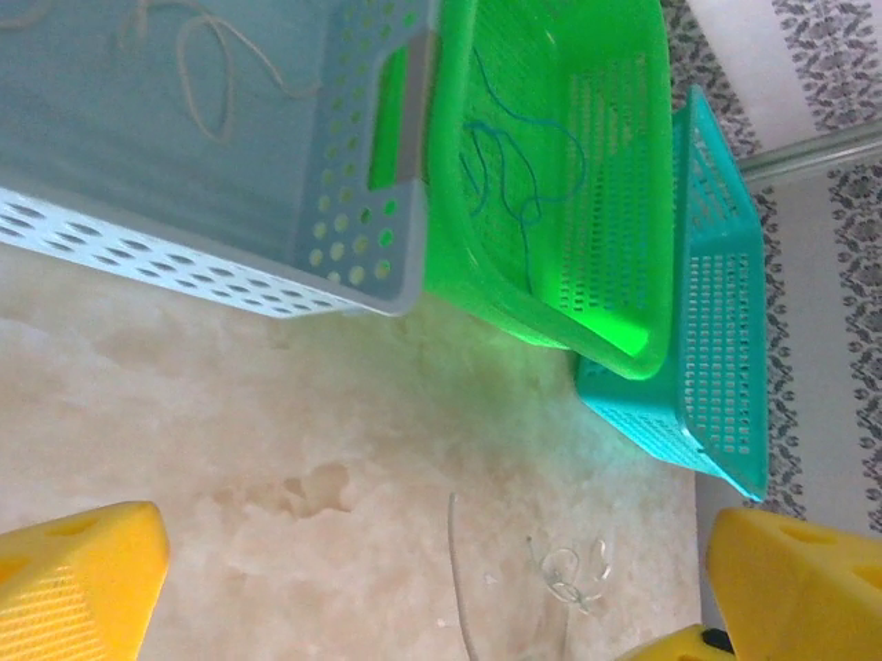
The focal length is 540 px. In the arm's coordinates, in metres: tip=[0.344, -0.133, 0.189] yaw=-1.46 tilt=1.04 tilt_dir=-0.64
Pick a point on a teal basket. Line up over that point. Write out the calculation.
Teal basket: pixel (699, 437)
Spot straight below the gripper: (94, 489)
Offset right in the image ≈ 0.371 m
Offset up in the image ≈ 0.030 m
Image right, in the arm's axes = (cos(yaw), sin(yaw)) = (cos(-1.46), sin(-1.46)) = (0.111, -0.994)
Image up, in the arm's axes = (-sin(yaw), cos(yaw)) = (0.994, 0.111)
Move = offset right · image right + offset up · image up = 0.371 · (0.111, -0.994) + 0.030 · (0.994, 0.111) = (0.071, -0.365) m
Target = tip + move = (0.344, -0.133) + (0.071, -0.365) = (0.415, -0.498) m
Length of the move = √(0.071² + (-0.365)²) = 0.372 m
Already lined up (within 0.02 m)? 0.372 ≥ 0.02, so no
